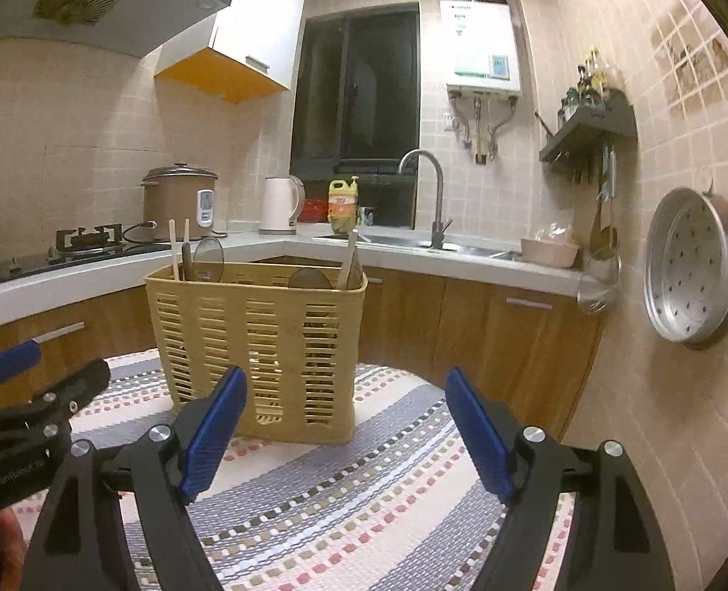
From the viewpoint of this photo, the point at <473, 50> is one hundred centimetres away.
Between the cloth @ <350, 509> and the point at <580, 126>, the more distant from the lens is the point at <580, 126>.
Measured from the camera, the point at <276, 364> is twenty-three centimetres away.
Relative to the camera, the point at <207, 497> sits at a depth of seventeen centimetres.
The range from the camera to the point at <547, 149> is eighty-eight centimetres.
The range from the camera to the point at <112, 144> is seventy-five centimetres.
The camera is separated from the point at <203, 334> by twenty-two centimetres.
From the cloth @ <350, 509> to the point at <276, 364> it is thirteen centimetres.
